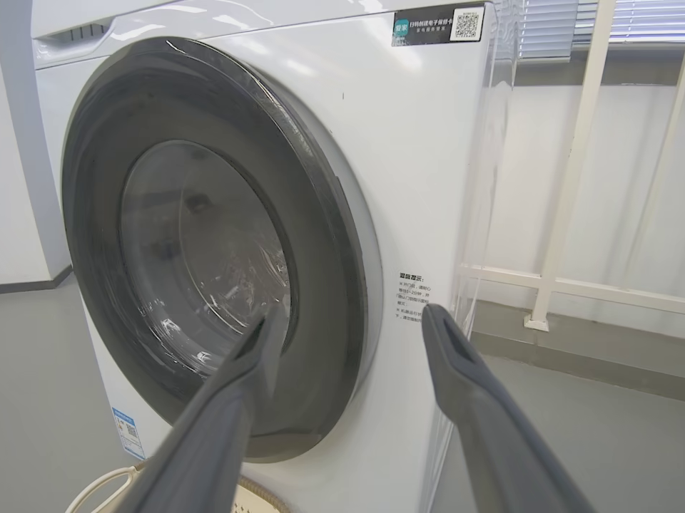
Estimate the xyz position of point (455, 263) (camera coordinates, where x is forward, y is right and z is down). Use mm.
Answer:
(283, 92, 7)

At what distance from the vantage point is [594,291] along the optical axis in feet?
3.12

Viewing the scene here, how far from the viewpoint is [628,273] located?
0.94 m

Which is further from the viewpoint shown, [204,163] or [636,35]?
[636,35]

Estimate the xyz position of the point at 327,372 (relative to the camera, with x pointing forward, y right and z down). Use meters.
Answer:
(0.306, -0.013, 0.101)

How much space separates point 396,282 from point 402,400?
4.69 inches

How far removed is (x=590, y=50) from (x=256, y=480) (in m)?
1.11

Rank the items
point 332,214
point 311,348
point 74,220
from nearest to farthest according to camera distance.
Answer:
point 332,214, point 311,348, point 74,220

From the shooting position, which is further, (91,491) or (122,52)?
(91,491)

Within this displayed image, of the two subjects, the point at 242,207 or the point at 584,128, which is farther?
the point at 584,128

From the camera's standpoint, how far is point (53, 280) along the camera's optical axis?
4.861 ft

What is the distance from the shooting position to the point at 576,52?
2.805 feet

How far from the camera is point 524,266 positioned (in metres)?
1.04

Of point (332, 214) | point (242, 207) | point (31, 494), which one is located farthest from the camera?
point (31, 494)

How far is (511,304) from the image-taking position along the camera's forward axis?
1117mm

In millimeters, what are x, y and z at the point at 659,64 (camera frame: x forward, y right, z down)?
(809, 767, -466)

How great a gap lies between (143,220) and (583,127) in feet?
3.22

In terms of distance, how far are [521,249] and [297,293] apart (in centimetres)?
91.4

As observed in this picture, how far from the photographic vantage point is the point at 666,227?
2.942 ft

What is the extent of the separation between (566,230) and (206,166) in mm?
923

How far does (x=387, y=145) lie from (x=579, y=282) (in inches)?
37.24

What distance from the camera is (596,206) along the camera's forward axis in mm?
948

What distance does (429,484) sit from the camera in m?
0.37
